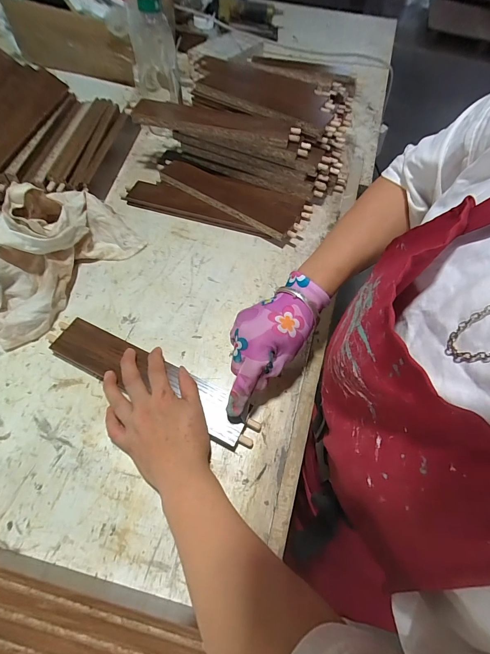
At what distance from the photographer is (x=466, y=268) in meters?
0.188

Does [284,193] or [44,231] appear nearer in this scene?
[44,231]

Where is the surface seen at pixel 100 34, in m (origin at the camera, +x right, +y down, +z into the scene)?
(-0.313, -0.633, 0.661)

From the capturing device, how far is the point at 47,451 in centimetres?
34.5

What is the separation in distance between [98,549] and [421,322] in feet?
1.149

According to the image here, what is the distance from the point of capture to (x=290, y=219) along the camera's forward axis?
50.6 cm

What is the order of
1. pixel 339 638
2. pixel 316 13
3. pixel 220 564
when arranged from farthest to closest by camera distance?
pixel 316 13 > pixel 220 564 > pixel 339 638

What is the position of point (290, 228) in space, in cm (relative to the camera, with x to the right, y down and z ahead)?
(7.6, -16.2, 50.3)

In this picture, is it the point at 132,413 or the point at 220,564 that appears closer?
the point at 220,564

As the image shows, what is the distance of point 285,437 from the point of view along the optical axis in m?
0.362

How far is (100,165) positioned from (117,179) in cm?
3.6

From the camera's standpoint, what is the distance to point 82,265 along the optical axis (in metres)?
0.473

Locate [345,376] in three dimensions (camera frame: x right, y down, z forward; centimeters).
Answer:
(7.1, 3.5, 21.9)

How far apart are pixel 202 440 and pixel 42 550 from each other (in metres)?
0.177

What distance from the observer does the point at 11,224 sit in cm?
38.5

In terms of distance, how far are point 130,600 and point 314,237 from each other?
1.676 feet

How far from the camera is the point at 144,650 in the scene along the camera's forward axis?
23.6cm

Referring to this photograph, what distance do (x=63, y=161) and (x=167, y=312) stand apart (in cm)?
33.4

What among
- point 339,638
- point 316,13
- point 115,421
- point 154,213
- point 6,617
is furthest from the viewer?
point 316,13

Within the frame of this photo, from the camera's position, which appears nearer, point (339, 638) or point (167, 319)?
point (339, 638)

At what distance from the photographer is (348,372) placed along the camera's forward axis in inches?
8.37

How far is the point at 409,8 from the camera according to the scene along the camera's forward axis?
1674 millimetres

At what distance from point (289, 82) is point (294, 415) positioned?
0.657 metres
